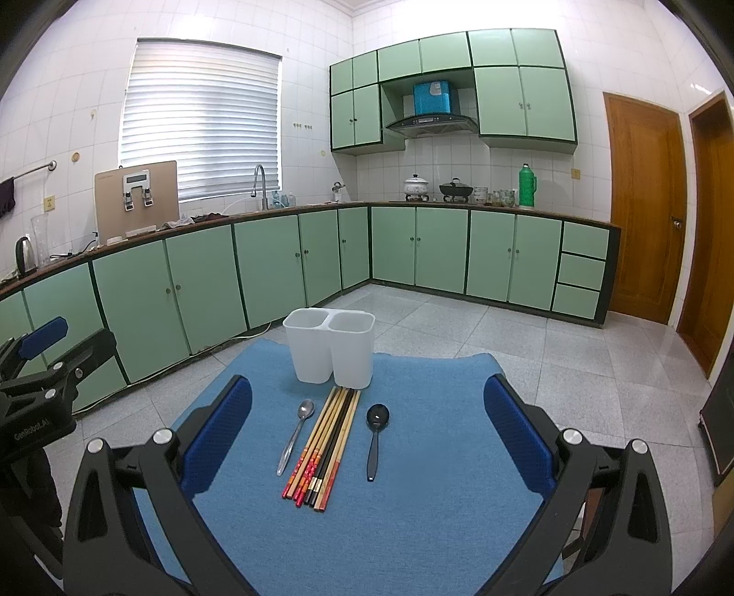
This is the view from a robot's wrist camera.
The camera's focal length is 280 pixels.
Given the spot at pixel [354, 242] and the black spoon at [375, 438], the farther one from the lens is the spot at pixel [354, 242].
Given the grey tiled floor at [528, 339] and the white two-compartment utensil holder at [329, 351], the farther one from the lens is the grey tiled floor.
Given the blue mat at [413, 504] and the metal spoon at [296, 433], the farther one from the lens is the metal spoon.
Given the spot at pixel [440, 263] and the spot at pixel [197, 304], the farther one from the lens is the spot at pixel [440, 263].
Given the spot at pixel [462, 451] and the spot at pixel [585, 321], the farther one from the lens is the spot at pixel [585, 321].
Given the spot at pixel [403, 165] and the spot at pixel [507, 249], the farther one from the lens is the spot at pixel [403, 165].
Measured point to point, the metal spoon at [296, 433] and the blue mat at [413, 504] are 0.6 feet apart.
